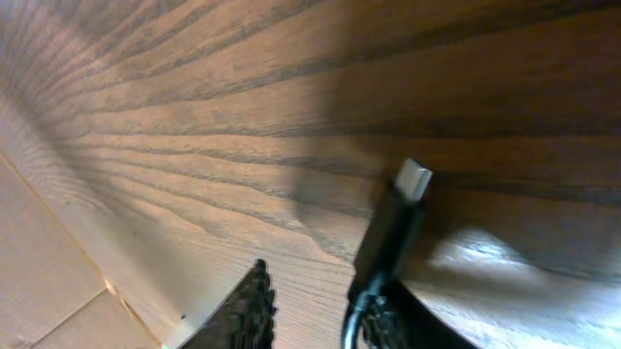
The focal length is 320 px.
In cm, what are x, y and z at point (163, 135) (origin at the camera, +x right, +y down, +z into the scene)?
(-6.1, -1.6, 13.3)

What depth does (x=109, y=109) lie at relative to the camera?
0.153 m

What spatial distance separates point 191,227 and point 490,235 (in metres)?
0.149

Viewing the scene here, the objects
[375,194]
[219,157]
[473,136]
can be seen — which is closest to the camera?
[473,136]

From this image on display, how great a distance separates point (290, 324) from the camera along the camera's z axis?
0.527ft

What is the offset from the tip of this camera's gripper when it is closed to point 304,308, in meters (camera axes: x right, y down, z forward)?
(-0.001, 0.026, 0.046)

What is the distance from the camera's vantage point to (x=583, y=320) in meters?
0.063

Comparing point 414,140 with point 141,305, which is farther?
point 141,305

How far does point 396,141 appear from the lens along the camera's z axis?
67 mm

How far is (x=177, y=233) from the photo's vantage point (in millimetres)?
194

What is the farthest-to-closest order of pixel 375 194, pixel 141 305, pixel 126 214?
1. pixel 141 305
2. pixel 126 214
3. pixel 375 194

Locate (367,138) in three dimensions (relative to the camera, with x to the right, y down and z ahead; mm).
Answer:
(13, -8, 71)

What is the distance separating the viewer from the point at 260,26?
7.2cm

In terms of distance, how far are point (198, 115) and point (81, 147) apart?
16.9 centimetres

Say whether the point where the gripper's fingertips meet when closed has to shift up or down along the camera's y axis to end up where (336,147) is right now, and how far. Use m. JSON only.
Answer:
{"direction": "up", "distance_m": 0.041}

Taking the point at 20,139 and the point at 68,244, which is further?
the point at 68,244

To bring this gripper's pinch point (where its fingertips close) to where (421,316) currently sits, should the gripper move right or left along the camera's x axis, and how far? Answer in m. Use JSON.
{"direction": "right", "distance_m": 0.024}

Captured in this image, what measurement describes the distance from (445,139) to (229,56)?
0.058 m

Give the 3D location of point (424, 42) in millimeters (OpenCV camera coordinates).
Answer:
(20, -22, 54)

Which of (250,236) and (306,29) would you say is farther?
(250,236)

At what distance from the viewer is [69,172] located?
297 millimetres

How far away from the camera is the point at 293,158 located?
0.090 metres

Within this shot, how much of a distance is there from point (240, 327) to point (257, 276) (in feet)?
0.072

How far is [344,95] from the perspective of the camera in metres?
0.069

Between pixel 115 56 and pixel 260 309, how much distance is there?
0.109 metres

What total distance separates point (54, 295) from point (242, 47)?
811 millimetres

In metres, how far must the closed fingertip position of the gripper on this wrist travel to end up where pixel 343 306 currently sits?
0.031
